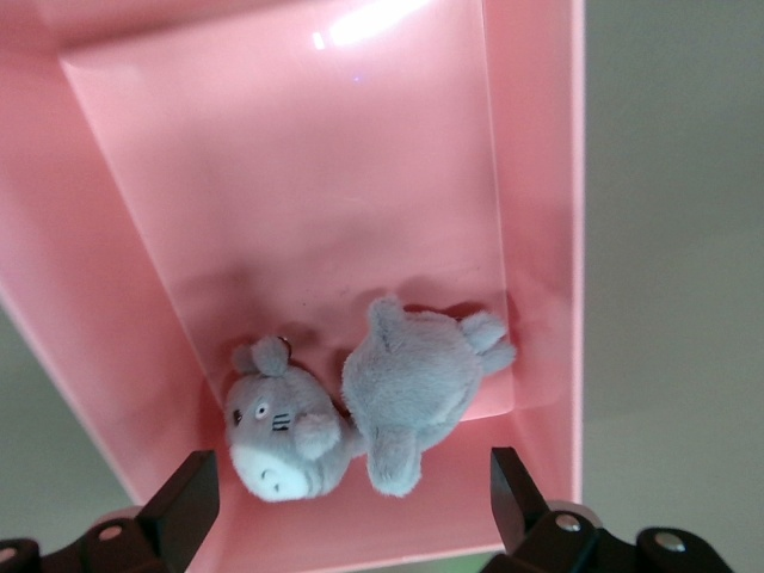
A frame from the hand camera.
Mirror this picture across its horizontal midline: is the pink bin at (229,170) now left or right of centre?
Left
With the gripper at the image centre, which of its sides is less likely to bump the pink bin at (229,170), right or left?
Right
